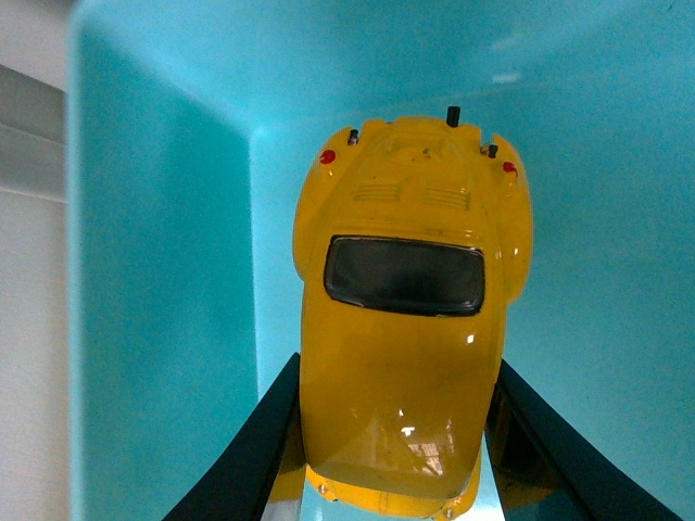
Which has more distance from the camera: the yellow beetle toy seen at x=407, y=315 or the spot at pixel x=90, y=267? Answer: The spot at pixel x=90, y=267
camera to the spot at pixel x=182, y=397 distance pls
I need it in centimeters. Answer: 17.9 centimeters
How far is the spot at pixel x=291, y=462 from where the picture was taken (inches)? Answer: 3.0 inches
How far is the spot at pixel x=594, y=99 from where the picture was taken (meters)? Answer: 0.191 meters
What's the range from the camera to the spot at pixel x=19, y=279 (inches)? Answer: 9.9 inches
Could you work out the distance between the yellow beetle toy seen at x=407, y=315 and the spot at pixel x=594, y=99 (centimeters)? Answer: 17.6 centimeters
